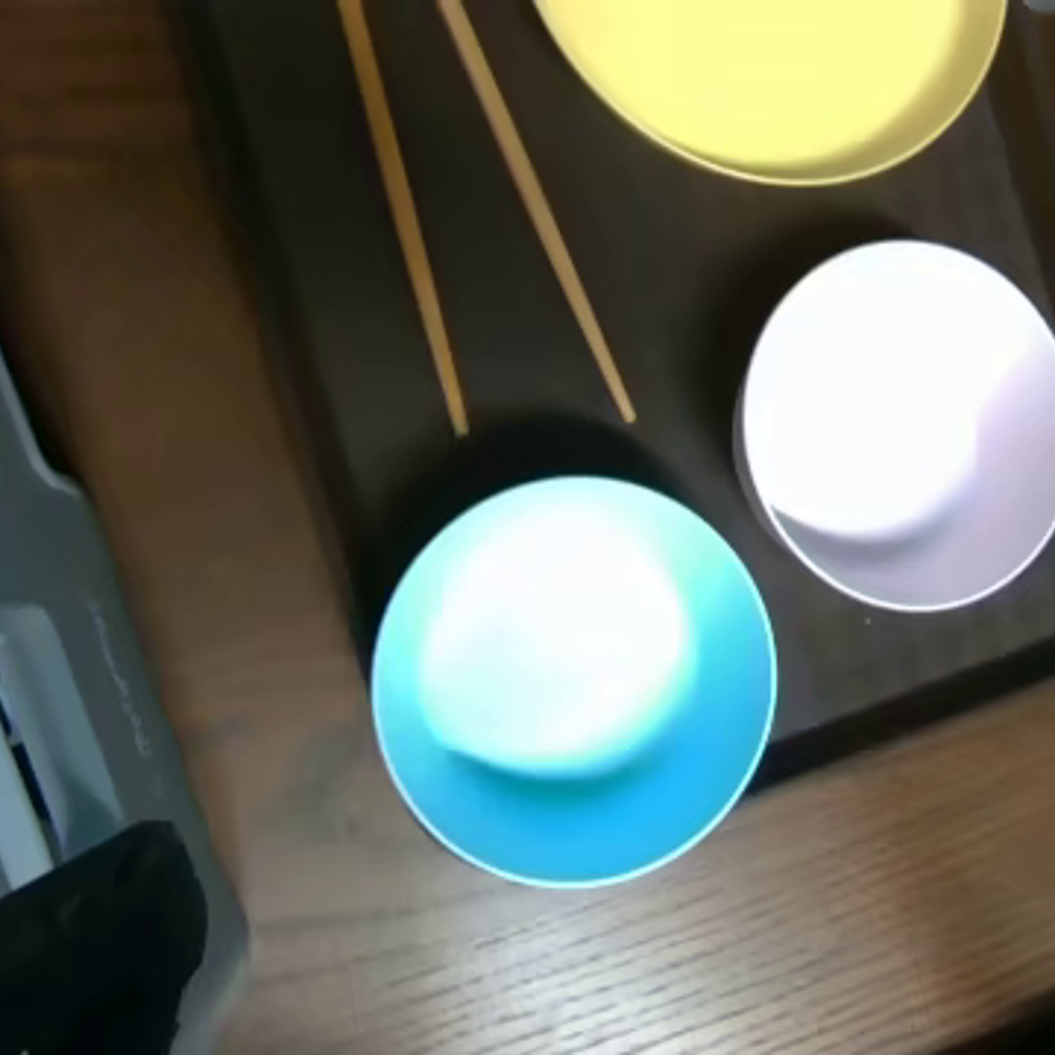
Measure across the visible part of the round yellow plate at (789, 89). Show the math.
Real size ≈ 13.9 cm
Edge pixels: (599, 92), (974, 92)
Size in the image = 974 - 599 = 375 px
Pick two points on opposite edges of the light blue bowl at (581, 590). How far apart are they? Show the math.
Real size ≈ 12.0 cm
Edge pixels: (574, 479), (574, 886)
Size in the image = 886 - 479 = 407 px
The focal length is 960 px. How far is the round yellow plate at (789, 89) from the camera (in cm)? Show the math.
Depth = focal length * real size / size in the image = 960 * 13.9 / 375 = 35.6 cm
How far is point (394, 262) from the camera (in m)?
0.32
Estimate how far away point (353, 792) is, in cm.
31.0
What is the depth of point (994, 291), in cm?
31.7
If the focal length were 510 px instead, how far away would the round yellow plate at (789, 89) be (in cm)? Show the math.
Depth = focal length * real size / size in the image = 510 * 13.9 / 375 = 18.9 cm
